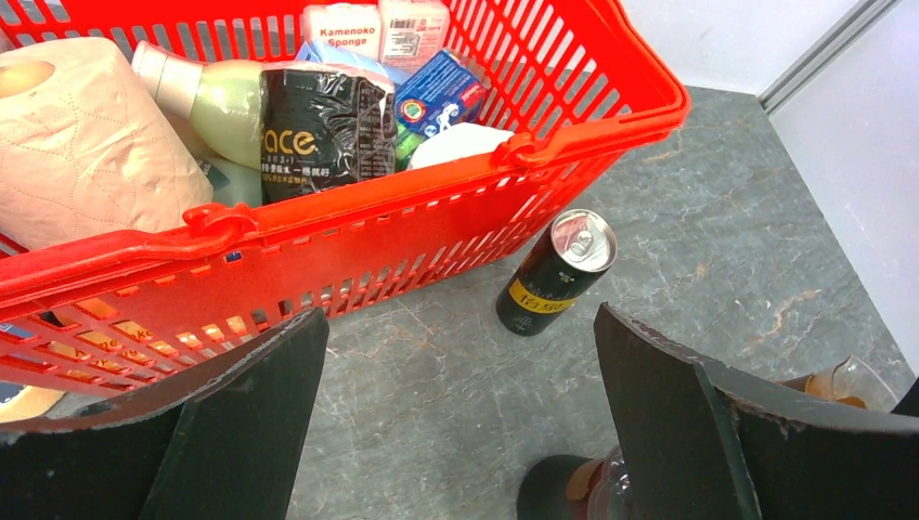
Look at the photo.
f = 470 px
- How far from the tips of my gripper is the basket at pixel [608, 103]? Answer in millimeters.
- 296 mm.
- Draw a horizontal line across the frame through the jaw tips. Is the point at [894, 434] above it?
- No.
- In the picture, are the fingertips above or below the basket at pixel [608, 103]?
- Below.
